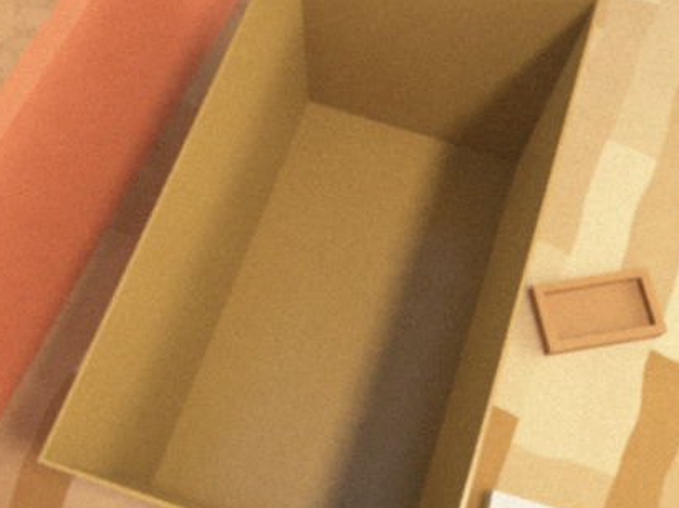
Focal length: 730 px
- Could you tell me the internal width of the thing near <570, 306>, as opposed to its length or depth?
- About 1.8 inches
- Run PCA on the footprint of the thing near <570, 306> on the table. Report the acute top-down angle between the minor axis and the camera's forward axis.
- About 10 deg
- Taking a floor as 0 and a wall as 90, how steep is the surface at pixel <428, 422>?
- About 0 deg
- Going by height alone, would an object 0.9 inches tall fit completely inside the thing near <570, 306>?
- No
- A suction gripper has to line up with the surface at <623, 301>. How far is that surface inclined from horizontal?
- About 0 deg
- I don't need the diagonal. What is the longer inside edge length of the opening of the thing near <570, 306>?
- About 3.5 inches
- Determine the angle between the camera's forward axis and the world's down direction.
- About 21 deg
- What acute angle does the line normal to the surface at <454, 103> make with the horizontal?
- About 0 deg
